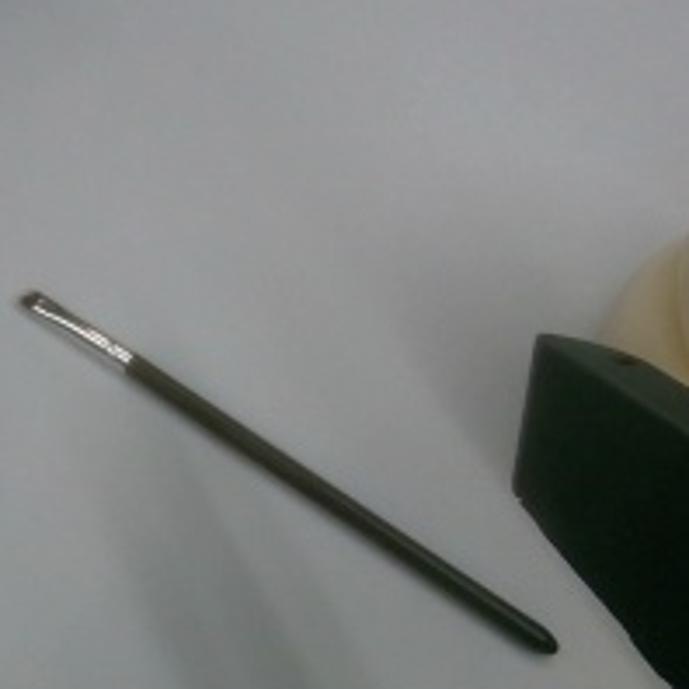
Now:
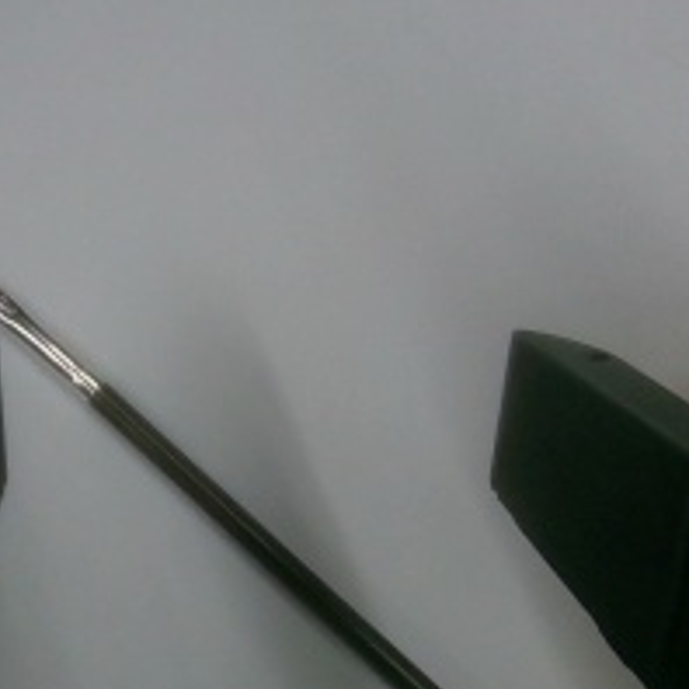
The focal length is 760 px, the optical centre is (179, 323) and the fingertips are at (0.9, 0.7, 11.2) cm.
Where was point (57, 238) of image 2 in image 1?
[82, 248]
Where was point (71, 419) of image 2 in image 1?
[106, 387]
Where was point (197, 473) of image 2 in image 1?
[236, 427]
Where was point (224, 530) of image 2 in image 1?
[272, 474]
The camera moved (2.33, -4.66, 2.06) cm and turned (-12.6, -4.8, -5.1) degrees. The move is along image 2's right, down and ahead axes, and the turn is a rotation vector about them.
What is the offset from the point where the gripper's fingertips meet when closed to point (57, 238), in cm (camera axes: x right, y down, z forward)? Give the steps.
Match in image 1: (82, 248)
Lens distortion: small
With the camera's turn undone = (82, 248) rotated by (12.6, 4.8, 5.1) degrees = (158, 68)
Parallax in y = 68 - 238 = -170 px
Pixels from centre = 68 - 323 = -255 px
Depth = (focal length * move down - pixels from centre * move ahead) / parallax = (760 * (-4.66) - (-255) * 2.06) / (-170) = (-3541.6 - (-525.3)) / (-170) = -3016.3 / (-170) = 17.7 cm
Right of the camera = (x - centre x) * depth / focal length = (57 - 179) * 17.7 / 760 = -2.8 cm
Down from the camera = (y - centre y) * depth / focal length = (238 - 323) * 17.7 / 760 = -2.0 cm
From the fingertips = (right, down, depth) - fingertips = (-2.8, -2.0, 17.7) - (0.9, 0.7, 11.2) = (-3.7, -2.7, 6.5) cm
Between the fingers? no
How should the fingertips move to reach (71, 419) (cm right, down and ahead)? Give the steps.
Match in image 1: (106, 387)
Lens distortion: small
With the camera's turn undone = (106, 387) rotated by (12.6, 4.8, 5.1) degrees = (172, 215)
Parallax in y = 215 - 419 = -204 px
Pixels from centre = 215 - 323 = -108 px
Depth = (focal length * move down - pixels from centre * move ahead) / parallax = (760 * (-4.66) - (-108) * 2.06) / (-204) = (-3541.6 - (-222.48)) / (-204) = -3319.12 / (-204) = 16.3 cm
Right of the camera = (x - centre x) * depth / focal length = (71 - 179) * 16.3 / 760 = -2.3 cm
Down from the camera = (y - centre y) * depth / focal length = (419 - 323) * 16.3 / 760 = 2.1 cm
From the fingertips = (right, down, depth) - fingertips = (-2.3, 2.1, 16.3) - (0.9, 0.7, 11.2) = (-3.2, 1.4, 5.1) cm
Between the fingers? no
